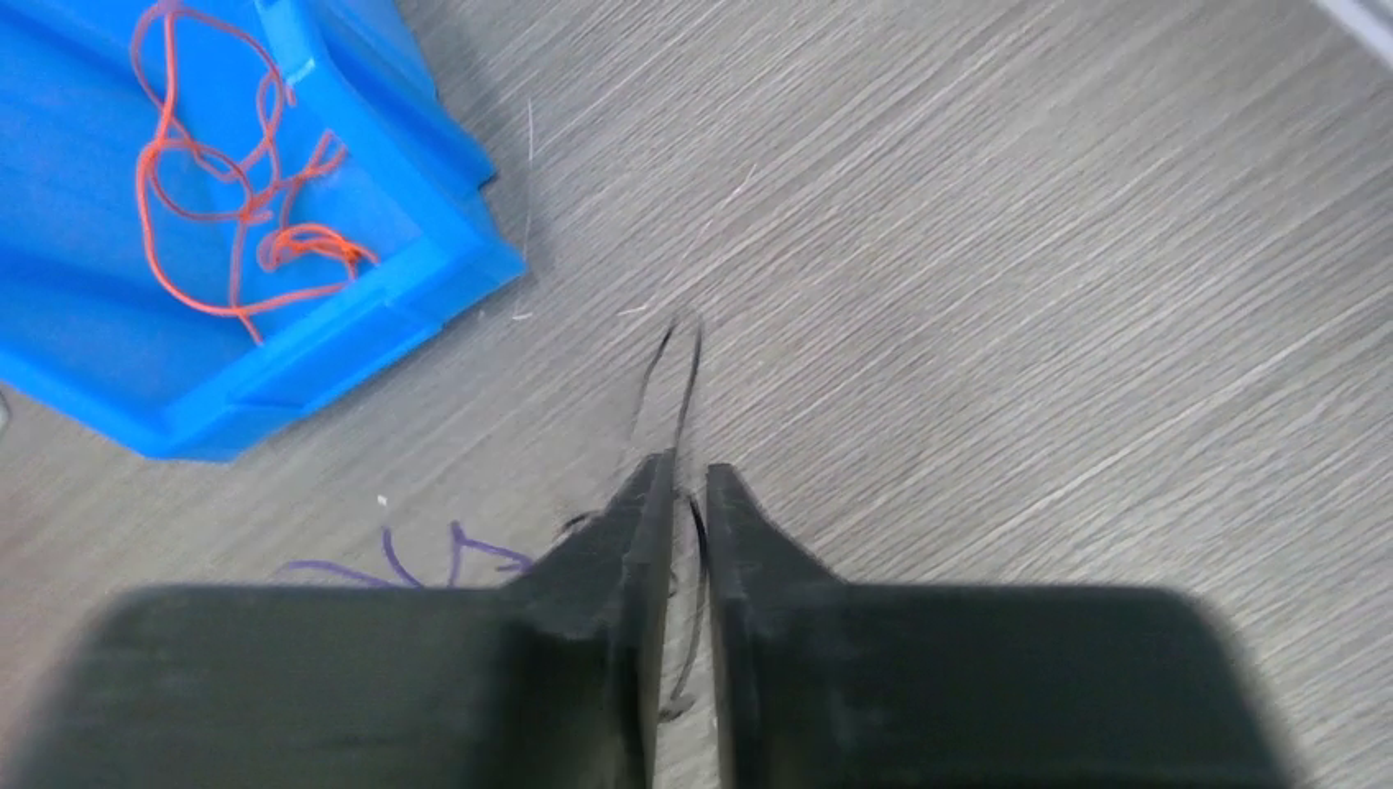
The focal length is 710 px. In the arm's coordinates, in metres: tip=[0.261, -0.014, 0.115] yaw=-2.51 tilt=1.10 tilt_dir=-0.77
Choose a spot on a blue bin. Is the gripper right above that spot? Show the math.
Blue bin: at (156, 370)
Spot straight below the gripper: (784, 499)
Error right in the picture ≈ -0.225 m
Error up in the picture ≈ 0.045 m
Picture right, in the arm's axes = (cos(yaw), sin(yaw)) = (cos(-2.51), sin(-2.51)) = (-0.807, -0.590)
Picture up, in the arm's axes = (-sin(yaw), cos(yaw)) = (0.590, -0.807)
Move = error right · picture right + error up · picture up = -0.225 · (-0.807, -0.590) + 0.045 · (0.590, -0.807) = (0.208, 0.096) m
New position = tip + move = (0.261, -0.014) + (0.208, 0.096) = (0.469, 0.082) m
Length of the move = √(0.208² + 0.096²) = 0.229 m
Lined up (within 0.02 m)? 0.229 ≥ 0.02, so no
